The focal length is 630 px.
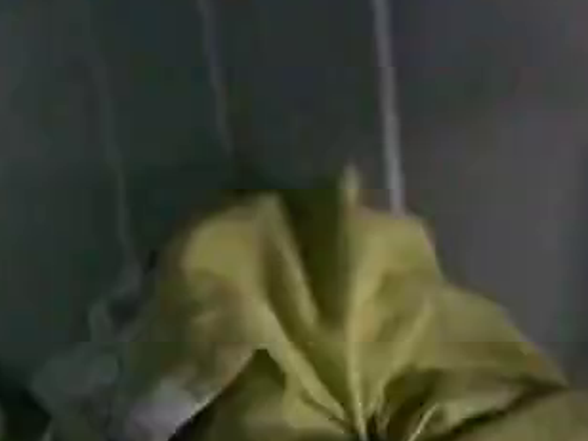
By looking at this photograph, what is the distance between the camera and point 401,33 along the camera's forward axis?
258 millimetres

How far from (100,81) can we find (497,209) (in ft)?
0.573

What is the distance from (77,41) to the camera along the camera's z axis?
26.8 cm

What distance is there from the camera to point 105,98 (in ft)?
0.894

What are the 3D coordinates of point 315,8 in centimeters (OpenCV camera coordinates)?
(0.7, -8.2, 25.7)

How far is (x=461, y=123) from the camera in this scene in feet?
0.872

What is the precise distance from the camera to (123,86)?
0.271 metres

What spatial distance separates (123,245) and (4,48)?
103 millimetres

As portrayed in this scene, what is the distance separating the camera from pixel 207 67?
0.267 meters

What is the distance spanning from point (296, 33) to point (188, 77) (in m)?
0.048

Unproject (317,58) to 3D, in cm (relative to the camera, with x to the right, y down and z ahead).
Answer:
(0.8, -6.4, 26.2)

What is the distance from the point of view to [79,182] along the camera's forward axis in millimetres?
281

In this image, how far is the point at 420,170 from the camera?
10.65 inches

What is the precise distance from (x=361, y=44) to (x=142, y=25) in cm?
9.0

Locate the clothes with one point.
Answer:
(382, 363)
